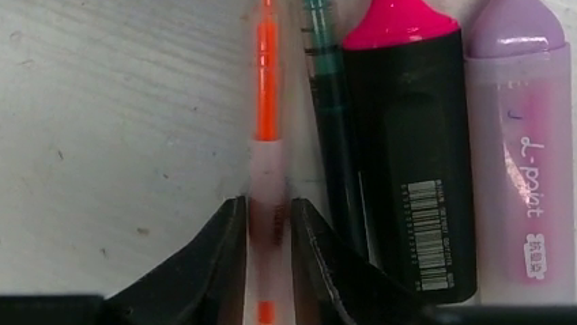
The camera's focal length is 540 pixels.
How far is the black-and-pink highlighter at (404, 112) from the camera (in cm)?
12.6
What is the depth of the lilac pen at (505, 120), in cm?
12.3
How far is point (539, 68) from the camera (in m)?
0.120
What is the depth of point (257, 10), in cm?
13.6
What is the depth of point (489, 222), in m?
0.133
